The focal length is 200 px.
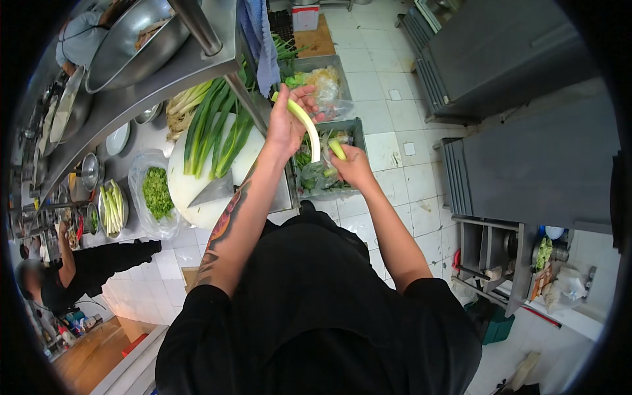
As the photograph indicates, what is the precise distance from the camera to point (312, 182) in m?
1.032

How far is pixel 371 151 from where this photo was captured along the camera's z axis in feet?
4.972

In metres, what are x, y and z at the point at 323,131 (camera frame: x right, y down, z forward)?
(0.040, -0.345, 1.018)

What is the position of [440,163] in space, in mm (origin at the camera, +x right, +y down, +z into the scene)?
(1076, -297, 1512)

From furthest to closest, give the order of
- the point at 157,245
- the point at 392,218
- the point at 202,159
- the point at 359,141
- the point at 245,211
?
the point at 157,245 > the point at 359,141 > the point at 202,159 > the point at 392,218 > the point at 245,211

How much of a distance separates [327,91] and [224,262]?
88.7 centimetres

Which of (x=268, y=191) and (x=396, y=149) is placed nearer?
(x=268, y=191)

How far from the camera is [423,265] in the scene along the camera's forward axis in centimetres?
41.0

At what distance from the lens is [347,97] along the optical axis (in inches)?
34.71

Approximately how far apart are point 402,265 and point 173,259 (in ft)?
5.973

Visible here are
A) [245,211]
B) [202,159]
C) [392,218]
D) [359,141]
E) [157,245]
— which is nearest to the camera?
[245,211]

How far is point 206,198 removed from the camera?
1.829 feet

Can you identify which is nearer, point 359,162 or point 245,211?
point 245,211

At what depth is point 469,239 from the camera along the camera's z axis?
136.3 centimetres

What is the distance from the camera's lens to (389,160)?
148.2 centimetres

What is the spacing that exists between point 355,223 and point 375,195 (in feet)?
3.478

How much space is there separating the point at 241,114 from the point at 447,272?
195.6 cm

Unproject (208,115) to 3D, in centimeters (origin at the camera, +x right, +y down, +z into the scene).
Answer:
(-33.3, -25.5, 53.2)

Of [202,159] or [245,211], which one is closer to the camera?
[245,211]

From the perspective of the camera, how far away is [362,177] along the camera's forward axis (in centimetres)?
46.6

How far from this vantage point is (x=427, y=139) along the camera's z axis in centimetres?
149.7

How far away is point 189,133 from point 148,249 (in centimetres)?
134.0

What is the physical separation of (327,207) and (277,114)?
1169 mm
